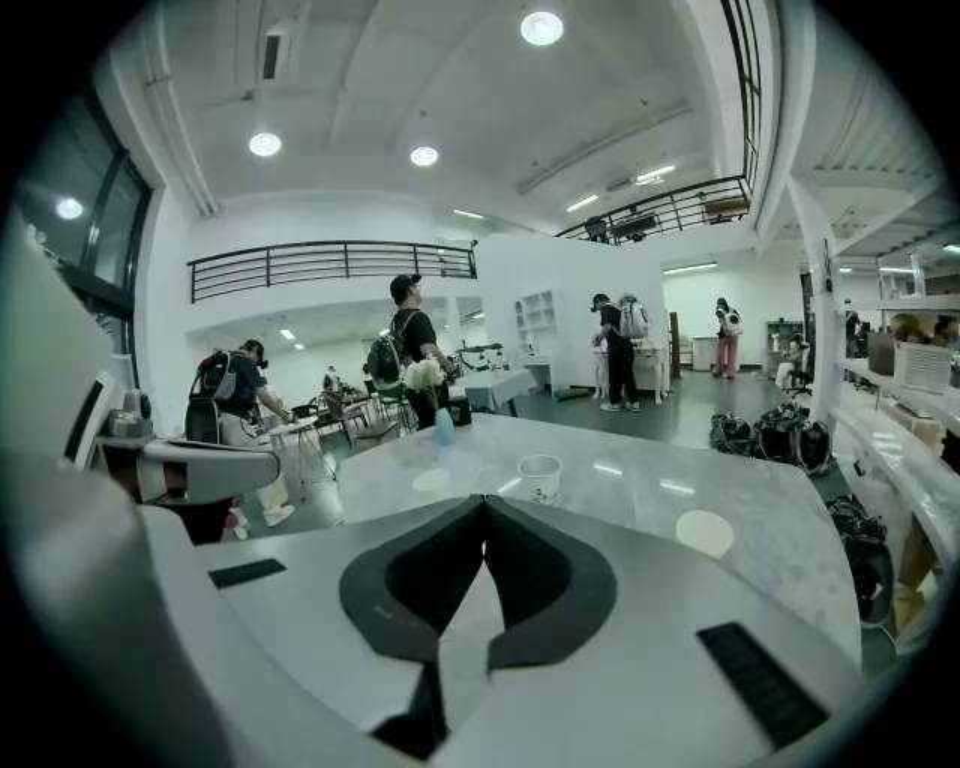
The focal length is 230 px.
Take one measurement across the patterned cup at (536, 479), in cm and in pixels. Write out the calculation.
Real size ≈ 6.5 cm
Endpoints: (521, 479), (560, 479)
Size in the image = 560 - 521 = 39 px
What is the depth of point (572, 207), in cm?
590.7
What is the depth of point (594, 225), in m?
4.296
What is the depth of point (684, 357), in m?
3.838
